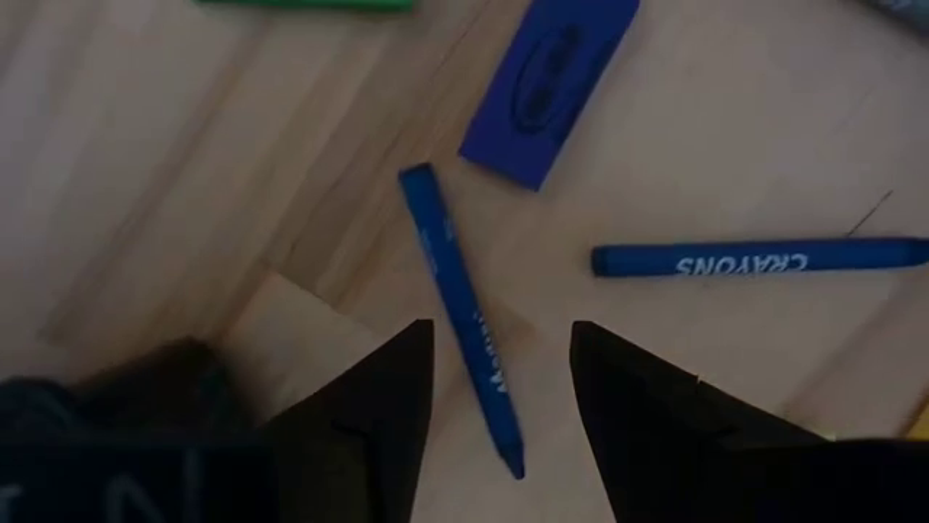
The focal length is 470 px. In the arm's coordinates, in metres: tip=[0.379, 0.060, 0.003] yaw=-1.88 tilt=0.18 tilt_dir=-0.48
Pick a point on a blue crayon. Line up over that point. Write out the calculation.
Blue crayon: at (463, 314)
Where the gripper would land: (504, 329)
Offset right in the picture ≈ -0.011 m
Offset up in the picture ≈ 0.006 m
Picture right, in the arm's axes = (cos(yaw), sin(yaw)) = (cos(-1.88), sin(-1.88)) = (-0.304, -0.953)
Picture up, in the arm's axes = (-sin(yaw), cos(yaw)) = (0.953, -0.304)
Move = offset right · picture right + offset up · picture up = -0.011 · (-0.304, -0.953) + 0.006 · (0.953, -0.304) = (0.009, 0.009) m
New position = tip + move = (0.379, 0.060) + (0.009, 0.009) = (0.388, 0.069) m
Length of the move = √(0.009² + 0.009²) = 0.013 m
Lined up before the move (within 0.02 m)? 0.013 < 0.02, so yes
